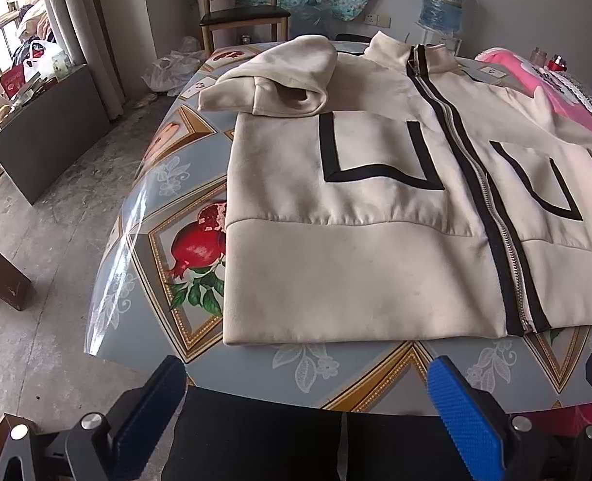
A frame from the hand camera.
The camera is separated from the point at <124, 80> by 1352 millimeters.
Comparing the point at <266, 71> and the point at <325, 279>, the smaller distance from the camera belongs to the point at <325, 279>.
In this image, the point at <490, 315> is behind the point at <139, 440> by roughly 116 millimeters.
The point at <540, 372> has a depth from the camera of 160 millimeters.
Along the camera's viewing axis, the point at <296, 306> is 184 millimeters out.
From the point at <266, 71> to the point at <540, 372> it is 409 millimeters.
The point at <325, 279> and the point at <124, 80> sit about 1828 millimeters from each other.
